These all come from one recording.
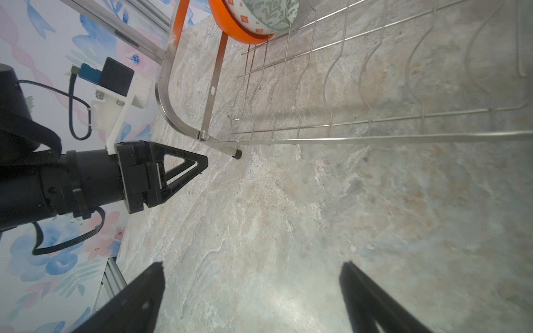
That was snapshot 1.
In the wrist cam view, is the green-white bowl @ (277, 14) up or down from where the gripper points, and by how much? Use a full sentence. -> The vertical component of the green-white bowl @ (277, 14)'s offset from the gripper axis, in the wrist image, is 143 mm up.
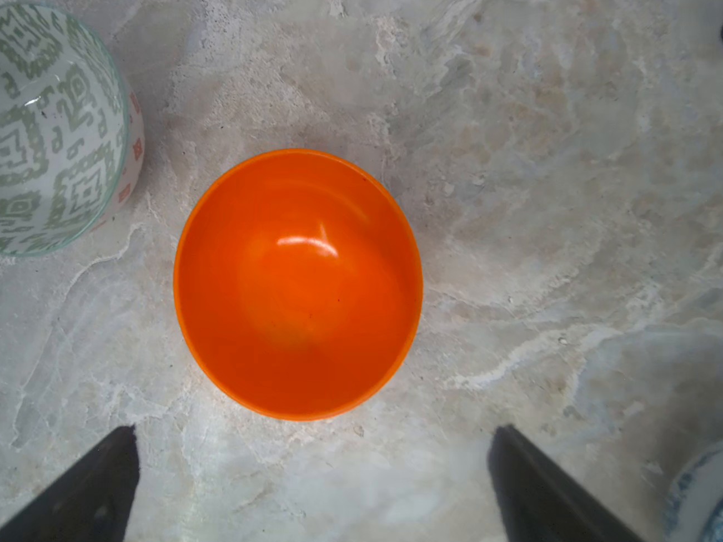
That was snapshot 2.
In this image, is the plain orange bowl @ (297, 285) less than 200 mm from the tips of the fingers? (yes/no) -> yes
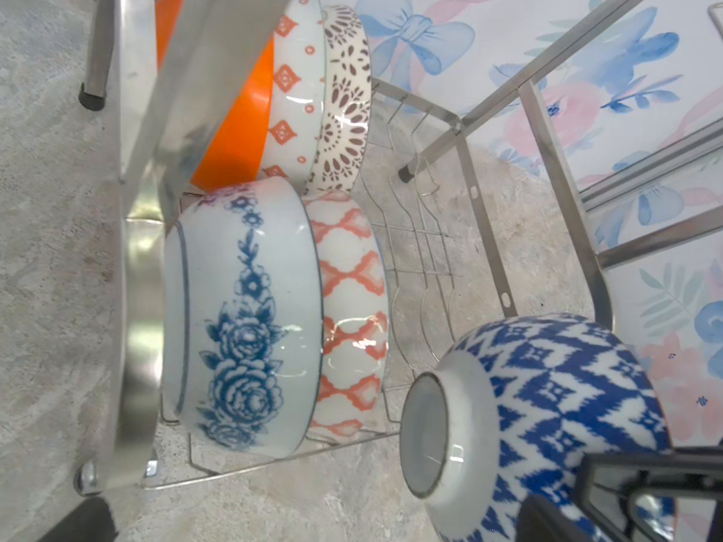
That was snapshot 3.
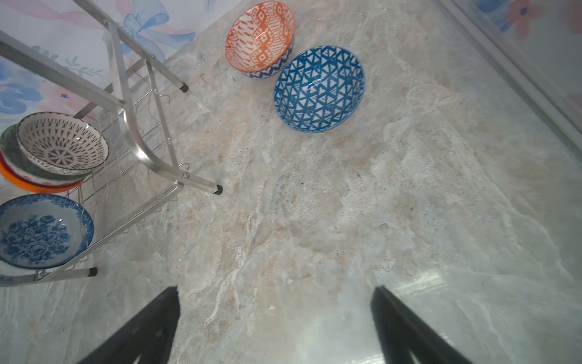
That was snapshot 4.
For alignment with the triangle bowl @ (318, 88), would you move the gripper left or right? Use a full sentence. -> The side of the gripper that the triangle bowl @ (318, 88) is on is the right.
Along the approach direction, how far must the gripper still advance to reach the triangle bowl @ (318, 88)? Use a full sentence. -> To be level with the triangle bowl @ (318, 88), the gripper must still advance 274 mm.
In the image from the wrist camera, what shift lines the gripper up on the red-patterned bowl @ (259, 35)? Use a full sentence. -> To line the gripper up with the red-patterned bowl @ (259, 35), it should move 22 mm left and 143 mm up.
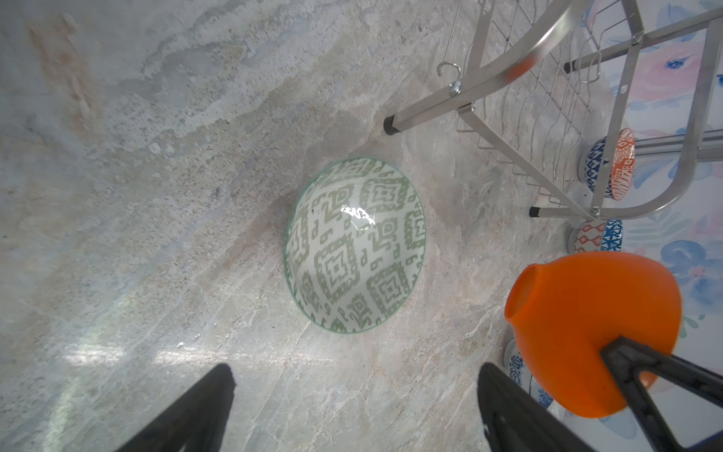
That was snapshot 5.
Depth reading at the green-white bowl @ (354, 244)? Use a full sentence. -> As far as I can tell, the green-white bowl @ (354, 244) is 234 mm from the camera.
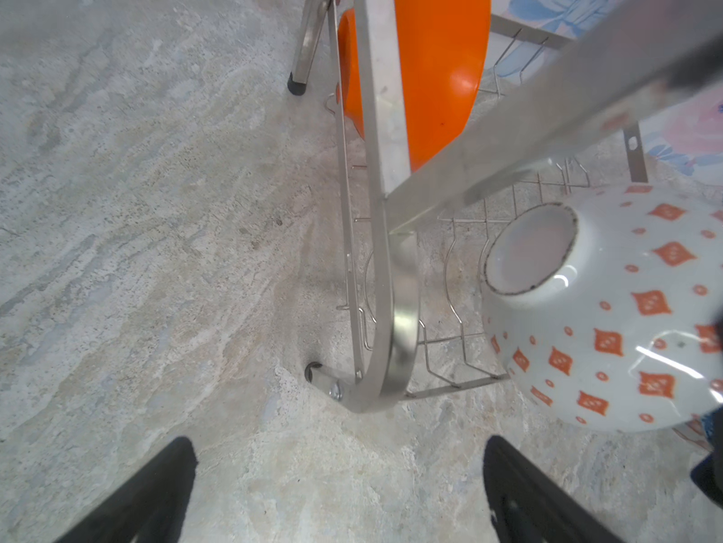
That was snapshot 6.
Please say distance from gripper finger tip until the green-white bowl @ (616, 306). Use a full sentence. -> Distance from the claw tips to the green-white bowl @ (616, 306) is estimated at 115 mm.
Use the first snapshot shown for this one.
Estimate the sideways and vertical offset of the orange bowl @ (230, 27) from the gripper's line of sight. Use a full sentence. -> The planar move that aligns the end effector with the orange bowl @ (230, 27) is 23 mm left and 128 mm up.
